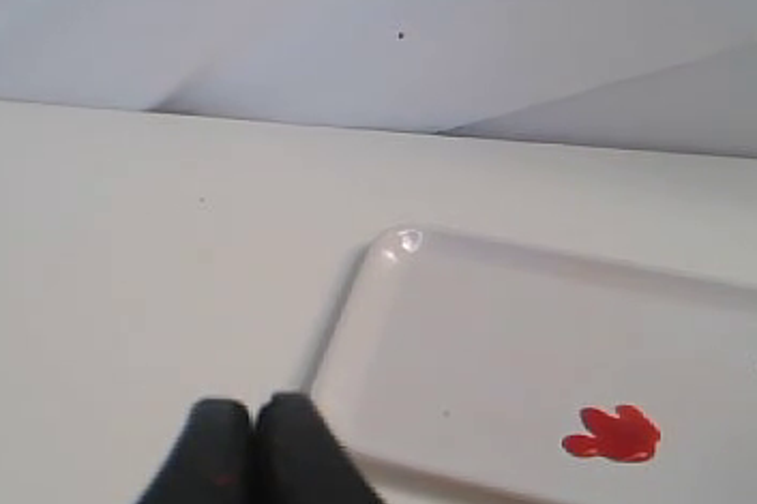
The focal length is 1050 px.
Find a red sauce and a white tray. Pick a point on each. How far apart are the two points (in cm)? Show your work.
Red sauce: at (627, 436), depth ≈ 42.2 cm
White tray: at (470, 350), depth ≈ 46.7 cm
Gap across the image ≈ 5.9 cm
Depth gap = 46.7 − 42.2 = 4.5 cm
Straight-line distance = √(gap across the image² + depth gap²) = √(5.9² + 4.5²) = 7.4 cm
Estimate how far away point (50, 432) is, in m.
0.41
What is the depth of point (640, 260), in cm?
53.9
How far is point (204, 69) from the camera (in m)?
0.64
